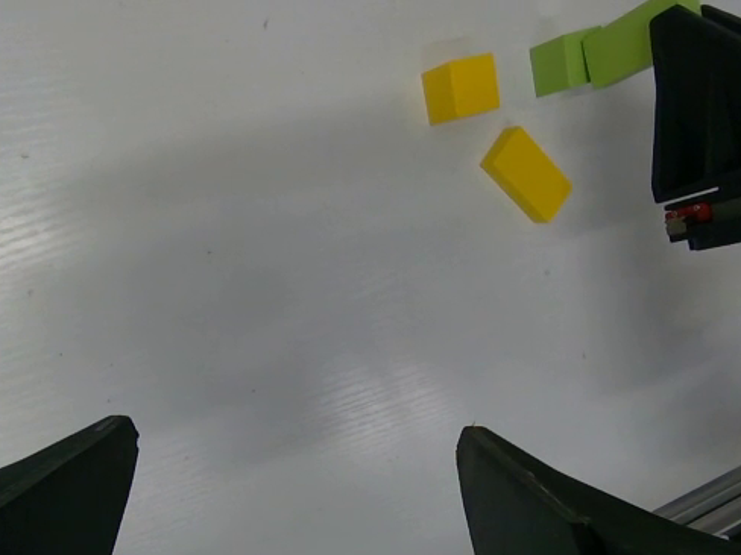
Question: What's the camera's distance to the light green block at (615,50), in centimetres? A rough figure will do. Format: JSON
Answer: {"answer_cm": 28}

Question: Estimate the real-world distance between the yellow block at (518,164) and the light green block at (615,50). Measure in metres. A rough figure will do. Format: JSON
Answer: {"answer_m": 0.06}

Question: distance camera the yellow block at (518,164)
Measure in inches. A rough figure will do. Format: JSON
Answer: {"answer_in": 12}

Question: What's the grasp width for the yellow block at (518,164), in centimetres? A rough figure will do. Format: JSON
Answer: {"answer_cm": 3}

